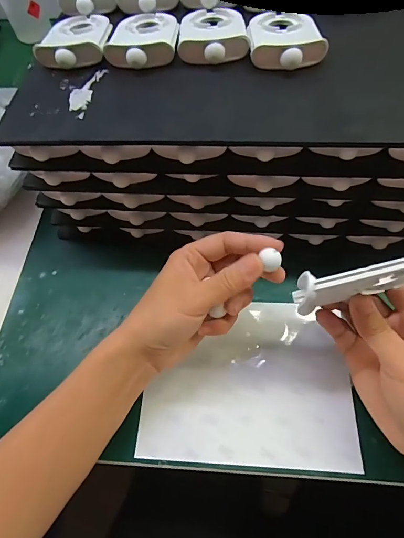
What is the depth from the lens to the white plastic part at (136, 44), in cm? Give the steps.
Edge pixels: (104, 46), (175, 45)
Actual size across the view: about 6.3 cm
Size in pixels = sqrt((175 - 104)^2 + (46 - 45)^2) = 71 px
Focal length: about 350 px
Distance from the camera = focal length * actual size / size in pixels = 350 * 6.3 / 71 = 31.1 cm
